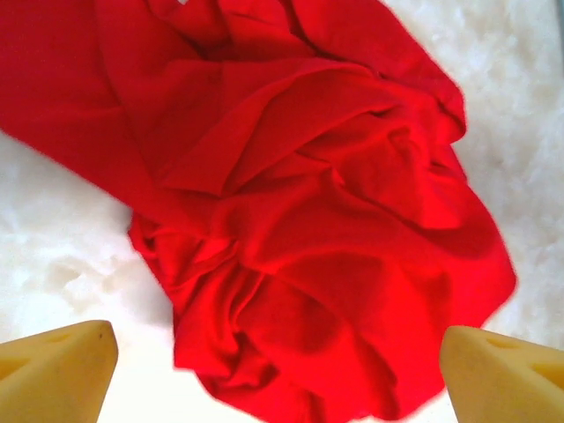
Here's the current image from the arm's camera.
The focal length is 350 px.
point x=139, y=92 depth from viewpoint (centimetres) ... 16
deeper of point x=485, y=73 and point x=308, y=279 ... point x=485, y=73
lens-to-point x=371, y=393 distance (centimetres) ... 15
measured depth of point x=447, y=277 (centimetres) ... 14
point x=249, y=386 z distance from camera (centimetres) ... 17
